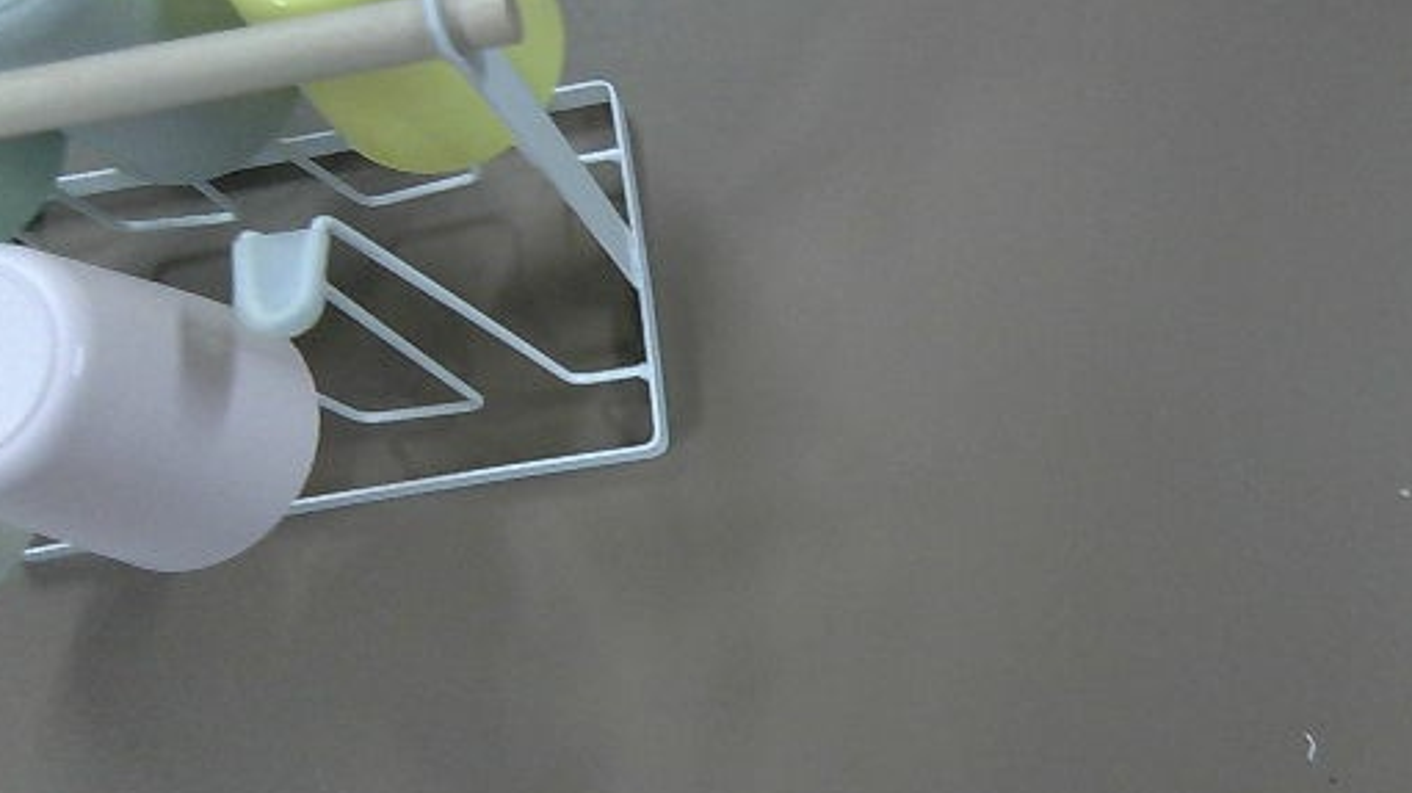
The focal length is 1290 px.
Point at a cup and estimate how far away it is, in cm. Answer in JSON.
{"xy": [150, 426], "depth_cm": 29.7}
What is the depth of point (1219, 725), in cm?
40.1
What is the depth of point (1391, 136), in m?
0.44
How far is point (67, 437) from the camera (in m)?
0.28
